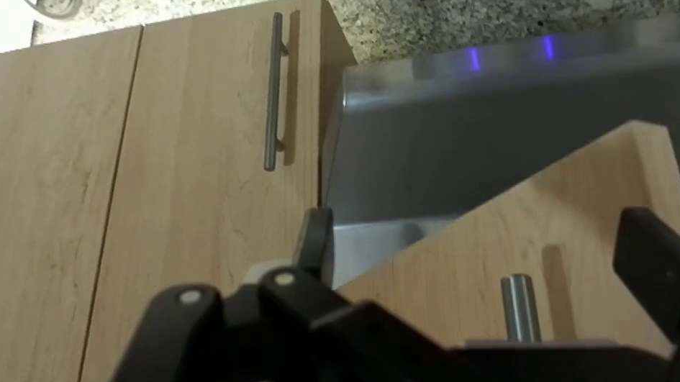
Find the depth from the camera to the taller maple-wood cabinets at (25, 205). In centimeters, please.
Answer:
Maybe 69.8cm.
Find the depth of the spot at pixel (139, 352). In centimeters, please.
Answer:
Maybe 9.5cm.
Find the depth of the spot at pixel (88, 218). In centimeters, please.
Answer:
Maybe 65.7cm.
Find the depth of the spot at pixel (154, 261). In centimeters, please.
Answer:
Maybe 60.2cm.
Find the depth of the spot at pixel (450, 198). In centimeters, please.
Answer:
Maybe 49.0cm.
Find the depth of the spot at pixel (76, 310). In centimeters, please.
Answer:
Maybe 60.8cm.
